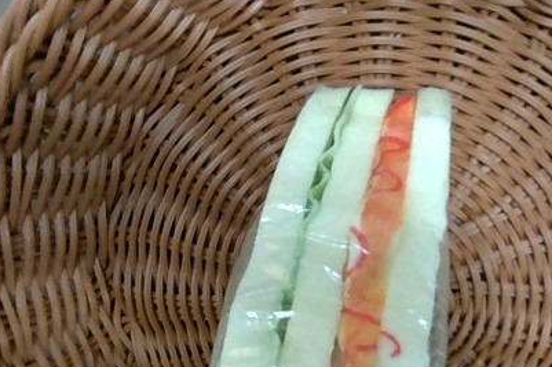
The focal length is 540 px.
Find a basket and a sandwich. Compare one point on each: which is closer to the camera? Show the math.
Basket: pixel (75, 179), depth ≈ 19.3 cm
Sandwich: pixel (348, 303), depth ≈ 12.9 cm
Compare the depths: 12.9 < 19.3
Closer to the camera: sandwich
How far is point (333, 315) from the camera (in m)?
0.128
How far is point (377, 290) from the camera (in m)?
0.131
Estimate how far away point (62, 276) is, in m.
0.201
